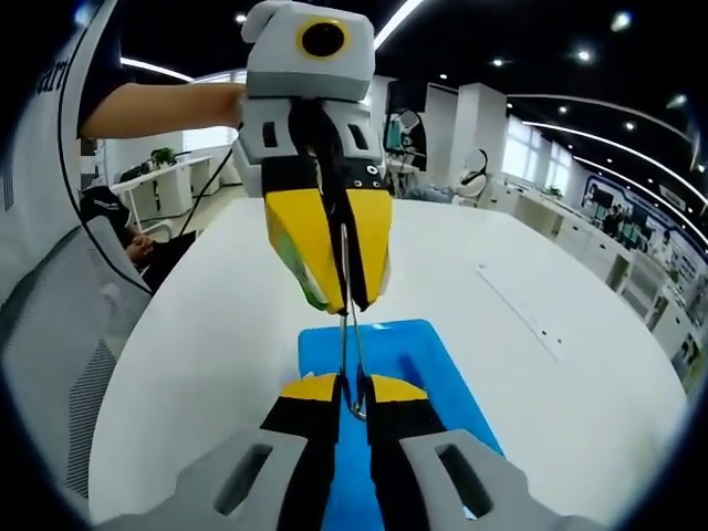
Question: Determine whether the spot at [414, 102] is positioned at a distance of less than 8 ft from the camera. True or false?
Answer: True

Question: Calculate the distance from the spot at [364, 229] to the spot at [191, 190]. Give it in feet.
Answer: 14.1 ft

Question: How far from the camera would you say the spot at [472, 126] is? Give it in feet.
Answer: 10.0 ft

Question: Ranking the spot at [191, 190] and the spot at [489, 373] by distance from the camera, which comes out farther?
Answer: The spot at [191, 190]

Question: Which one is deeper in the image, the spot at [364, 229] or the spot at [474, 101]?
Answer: The spot at [474, 101]

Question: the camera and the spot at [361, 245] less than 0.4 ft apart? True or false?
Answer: True

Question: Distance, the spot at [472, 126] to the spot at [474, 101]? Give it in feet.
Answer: 1.7 ft

